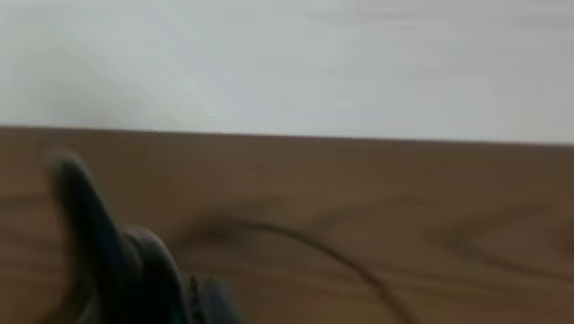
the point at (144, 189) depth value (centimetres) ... 56.3
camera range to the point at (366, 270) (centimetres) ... 54.8
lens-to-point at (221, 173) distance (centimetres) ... 58.7
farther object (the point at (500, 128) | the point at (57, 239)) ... point at (500, 128)
